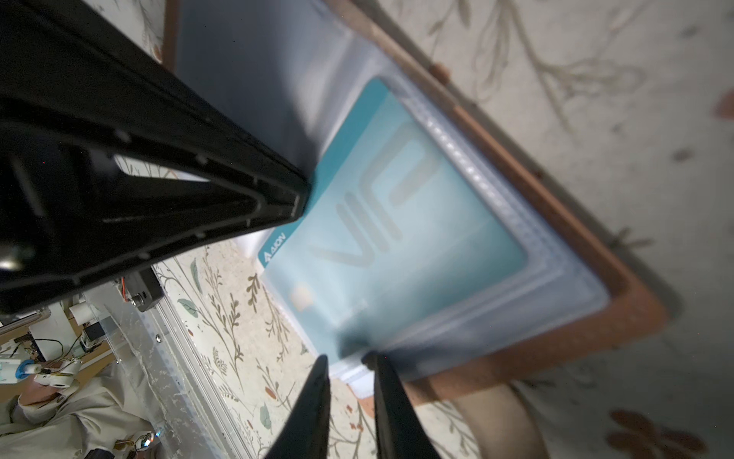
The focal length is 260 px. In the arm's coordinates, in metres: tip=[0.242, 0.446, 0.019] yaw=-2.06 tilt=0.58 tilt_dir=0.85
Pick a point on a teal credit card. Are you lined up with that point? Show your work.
Teal credit card: pixel (396, 246)
Where the gripper would land: (365, 360)
Error right in the image ~ 0.010 m
Error up in the image ~ 0.049 m
Image right, in the arm's axes = (cos(yaw), sin(yaw)) = (cos(-2.06), sin(-2.06)) = (-0.470, -0.883)
Image up, in the arm's axes = (-sin(yaw), cos(yaw)) = (0.883, -0.470)
Move = error right * image right + error up * image up = 0.010 * (-0.470, -0.883) + 0.049 * (0.883, -0.470) = (0.039, -0.032) m
Target = tip + move = (0.242, 0.446) + (0.039, -0.032) = (0.281, 0.414) m
Distance to move = sqrt(0.039**2 + (-0.032)**2) = 0.050 m
Lined up (within 0.02 m)? 0.050 >= 0.02, so no
